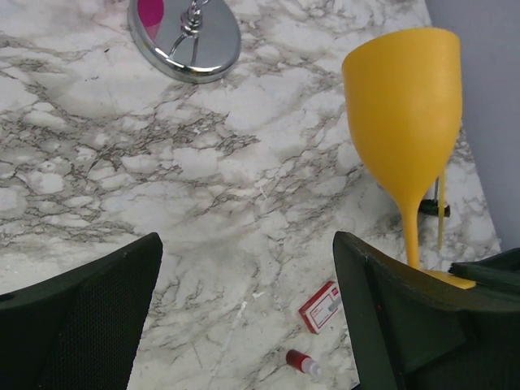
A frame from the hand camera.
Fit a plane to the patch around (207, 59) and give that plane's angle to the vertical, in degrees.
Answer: About 88°.
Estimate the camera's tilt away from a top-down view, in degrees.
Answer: About 31°.
